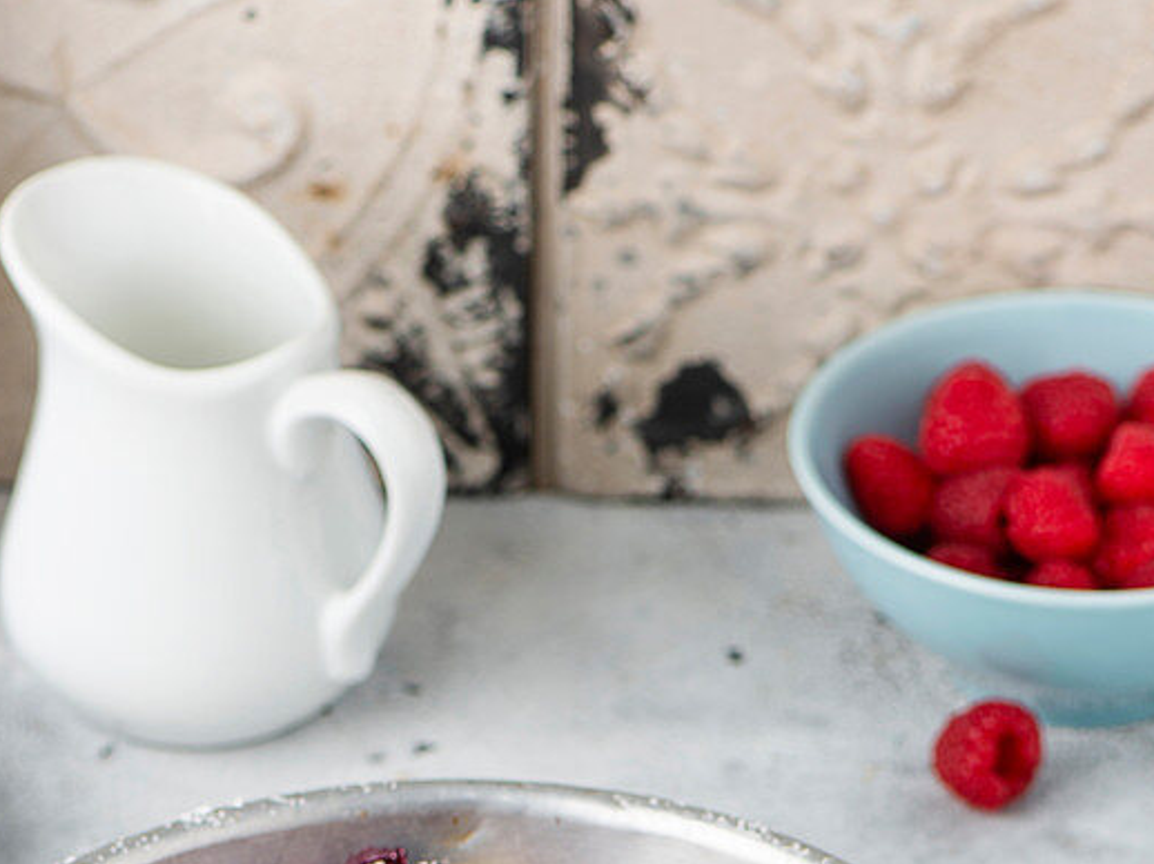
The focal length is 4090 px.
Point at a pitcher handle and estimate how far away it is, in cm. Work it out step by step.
Location: (402, 499)
Endpoints: (362, 370), (370, 671)
Span in pixels = sqrt((370 - 362)^2 + (671 - 370)^2) = 301 px
True span ≈ 7.7 cm
Distance = focal length * true span / span in pixels = 4090 * 7.7 / 301 = 104.6 cm
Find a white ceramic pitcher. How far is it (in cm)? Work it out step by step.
Location: (197, 459)
Endpoints: (128, 156), (261, 735)
Span in pixels = sqrt((261 - 128)^2 + (735 - 156)^2) = 594 px
True span ≈ 15.6 cm
Distance = focal length * true span / span in pixels = 4090 * 15.6 / 594 = 107.4 cm
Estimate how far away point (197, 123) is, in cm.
115.2
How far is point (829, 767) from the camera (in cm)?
110.3
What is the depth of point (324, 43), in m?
1.138
